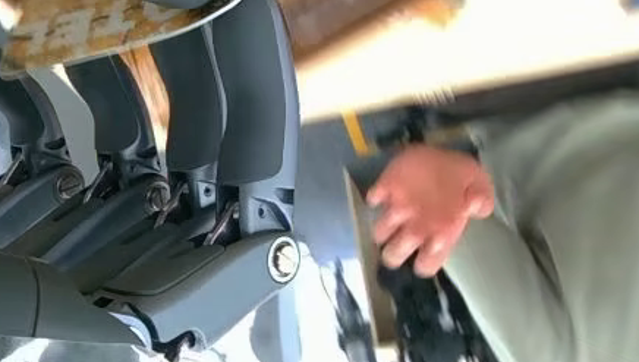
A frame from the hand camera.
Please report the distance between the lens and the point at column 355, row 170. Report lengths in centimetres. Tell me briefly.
248.9 cm.
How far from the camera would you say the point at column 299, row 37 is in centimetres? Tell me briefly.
23.7 cm.
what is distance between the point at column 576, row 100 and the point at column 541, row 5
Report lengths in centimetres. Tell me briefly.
Around 39.5 cm.
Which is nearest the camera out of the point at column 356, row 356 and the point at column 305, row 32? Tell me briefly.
Should be the point at column 305, row 32.
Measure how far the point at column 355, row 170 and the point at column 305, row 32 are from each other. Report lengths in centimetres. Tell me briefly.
Roughly 225.9 cm in a straight line.
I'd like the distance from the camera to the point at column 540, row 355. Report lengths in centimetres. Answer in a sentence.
I'd estimate 72.7 cm.
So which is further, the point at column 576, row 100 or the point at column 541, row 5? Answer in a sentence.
The more distant is the point at column 576, row 100.
